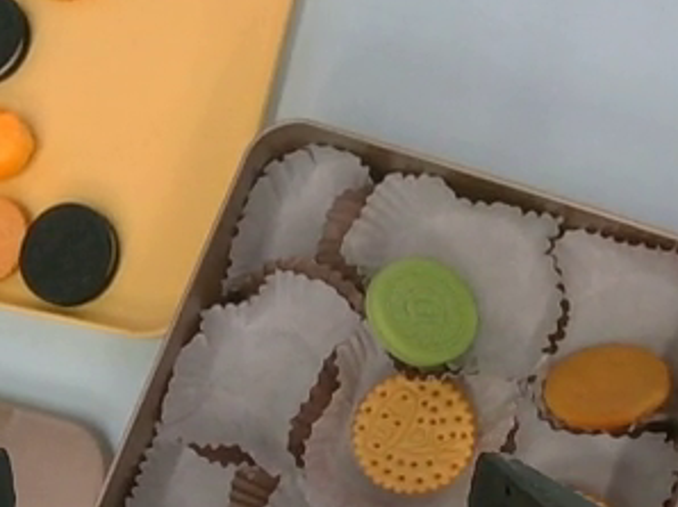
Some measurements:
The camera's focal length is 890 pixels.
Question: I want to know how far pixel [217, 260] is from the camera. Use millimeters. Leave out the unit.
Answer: 344

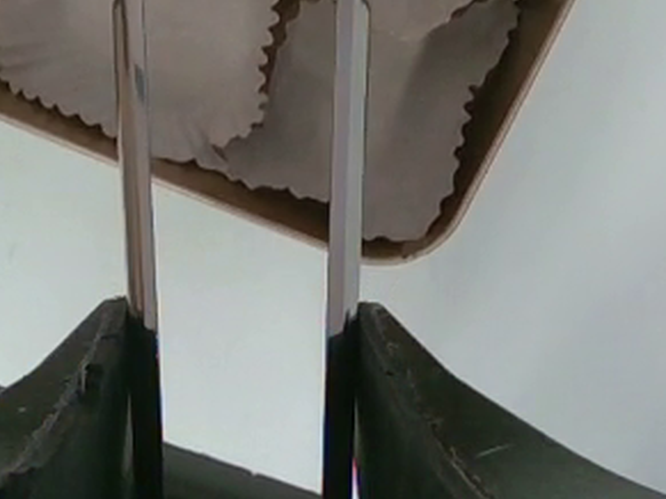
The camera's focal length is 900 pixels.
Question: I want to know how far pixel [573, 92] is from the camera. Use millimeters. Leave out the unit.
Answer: 262

